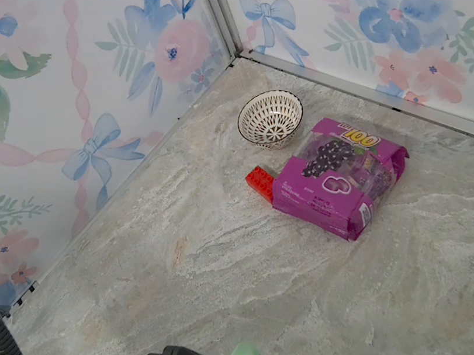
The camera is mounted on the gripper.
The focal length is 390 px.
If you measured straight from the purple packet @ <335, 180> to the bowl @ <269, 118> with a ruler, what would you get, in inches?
9 inches

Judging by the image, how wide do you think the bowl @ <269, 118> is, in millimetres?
104 millimetres

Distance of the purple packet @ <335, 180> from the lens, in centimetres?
55 centimetres

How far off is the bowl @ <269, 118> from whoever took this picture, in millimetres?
734 millimetres

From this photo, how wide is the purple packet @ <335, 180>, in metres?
0.14 metres

